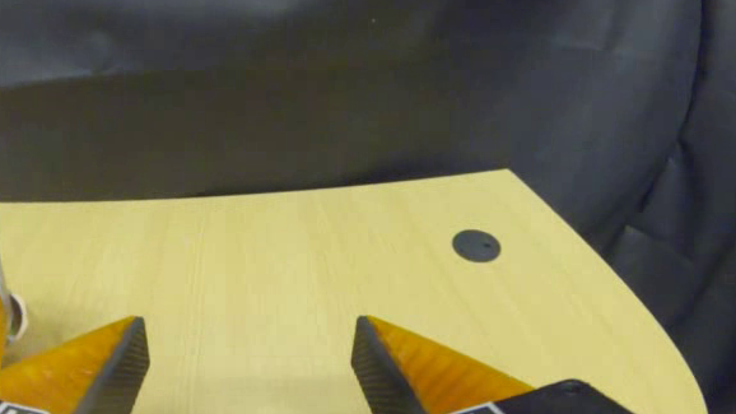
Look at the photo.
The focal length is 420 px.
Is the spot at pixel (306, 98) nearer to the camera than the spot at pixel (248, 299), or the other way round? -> The spot at pixel (248, 299)
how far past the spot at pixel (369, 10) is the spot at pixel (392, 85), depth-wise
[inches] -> Roughly 2.7 inches
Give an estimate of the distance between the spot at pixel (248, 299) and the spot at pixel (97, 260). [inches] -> Roughly 6.7 inches
